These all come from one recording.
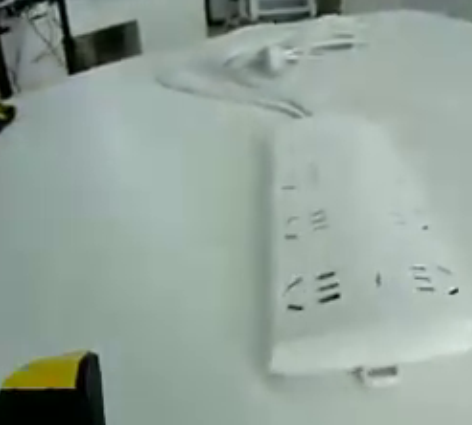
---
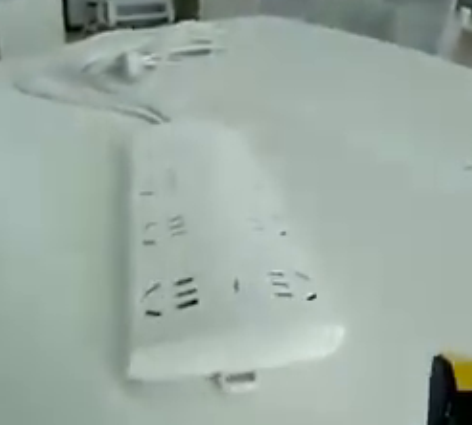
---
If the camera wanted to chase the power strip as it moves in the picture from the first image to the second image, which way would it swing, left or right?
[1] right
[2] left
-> 2
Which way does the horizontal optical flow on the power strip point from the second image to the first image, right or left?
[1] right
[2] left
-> 1
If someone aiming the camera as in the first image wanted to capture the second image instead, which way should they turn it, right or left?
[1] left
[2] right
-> 2
